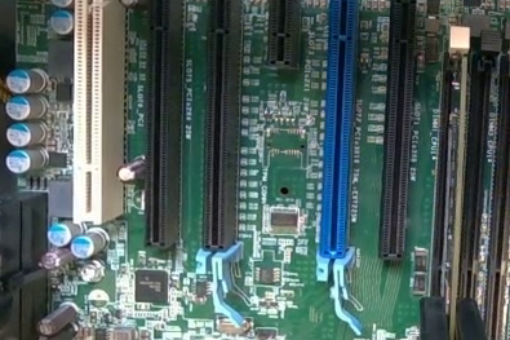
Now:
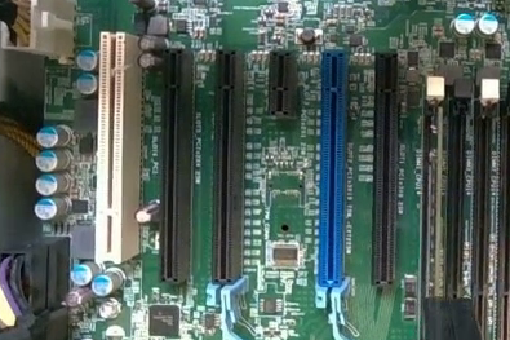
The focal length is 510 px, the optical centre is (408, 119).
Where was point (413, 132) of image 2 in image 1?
[431, 90]
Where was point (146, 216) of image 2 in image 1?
[130, 174]
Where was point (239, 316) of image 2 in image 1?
[233, 284]
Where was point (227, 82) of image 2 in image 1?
[221, 25]
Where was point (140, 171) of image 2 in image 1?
[123, 123]
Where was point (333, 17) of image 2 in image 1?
out of view
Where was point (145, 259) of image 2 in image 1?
[130, 219]
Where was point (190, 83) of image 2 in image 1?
[179, 25]
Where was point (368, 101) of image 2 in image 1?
[381, 53]
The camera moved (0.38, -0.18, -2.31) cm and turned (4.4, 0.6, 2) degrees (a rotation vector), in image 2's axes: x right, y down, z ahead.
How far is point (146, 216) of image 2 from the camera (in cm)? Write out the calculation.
Match in image 1: (130, 174)
Lens distortion: small
Corrected for the turn = (130, 174) rotated by (-4.4, -0.6, -2) degrees = (122, 224)
Disparity in x = 122 - 146 = -24 px
Pixels from centre = 122 - 408 = -286 px
Depth = (focal length · move right - pixels from centre · move ahead) / disparity = (510 · 0.38 - (-286) · (-2.31)) / (-24) = (193.8 - 660.66) / (-24) = -466.86 / (-24) = 19.5 cm
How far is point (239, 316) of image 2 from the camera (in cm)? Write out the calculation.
Match in image 1: (233, 284)
Lens distortion: small
Corrected for the turn = (233, 284) rotated by (-4.4, -0.6, -2) degrees = (229, 336)
Disparity in y = 336 - 316 = 20 px
Pixels from centre = 336 - 119 = 217 px
Depth = (focal length · move down - pixels from centre · move ahead) / disparity = (510 · (-0.18) - 217 · (-2.31)) / 20 = (-91.8 - (-501.27)) / 20 = 409.47 / 20 = 20.5 cm
